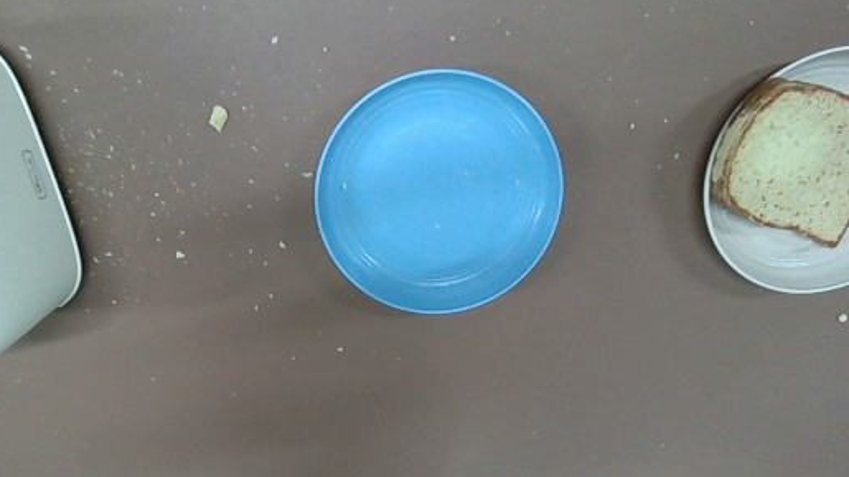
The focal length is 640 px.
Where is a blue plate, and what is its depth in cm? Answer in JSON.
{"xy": [440, 177], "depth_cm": 52.2}
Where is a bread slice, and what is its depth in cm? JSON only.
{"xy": [793, 167], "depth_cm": 49.1}
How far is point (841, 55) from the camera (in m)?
0.480
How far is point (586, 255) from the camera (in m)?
0.550
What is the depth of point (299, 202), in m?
0.535
